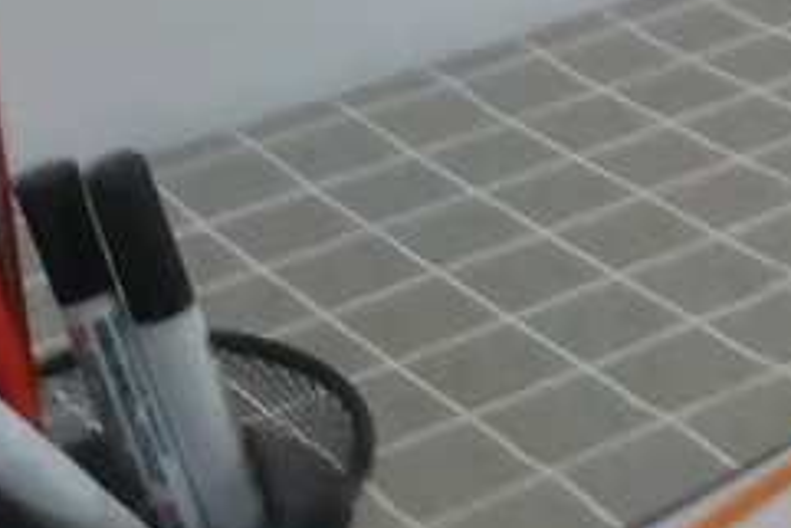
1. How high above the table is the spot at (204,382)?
Around 9.6 centimetres
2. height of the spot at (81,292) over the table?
Around 11.9 centimetres
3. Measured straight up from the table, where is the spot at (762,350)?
Around 0.0 centimetres
